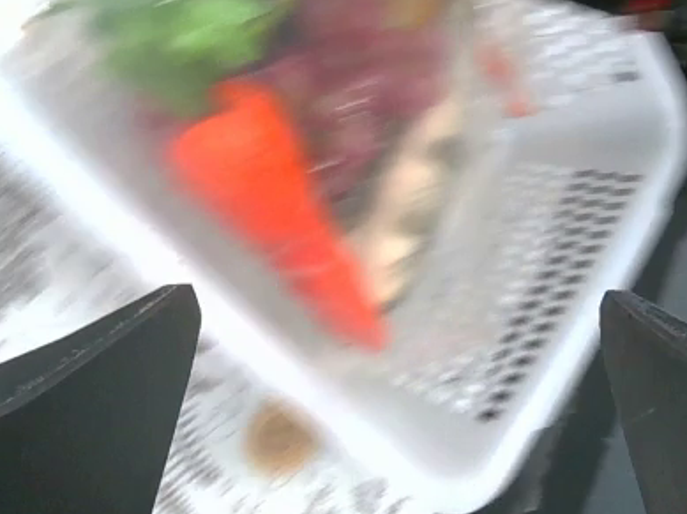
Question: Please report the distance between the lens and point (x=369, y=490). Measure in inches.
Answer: Around 15.3 in

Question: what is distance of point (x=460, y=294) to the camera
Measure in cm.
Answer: Around 39.6 cm

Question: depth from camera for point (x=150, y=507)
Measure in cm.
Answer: Around 13.2 cm

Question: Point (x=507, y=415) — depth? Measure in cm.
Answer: Around 32.0 cm

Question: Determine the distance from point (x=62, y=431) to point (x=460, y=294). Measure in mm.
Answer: Around 316 mm

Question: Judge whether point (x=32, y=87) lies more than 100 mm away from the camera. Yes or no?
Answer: Yes

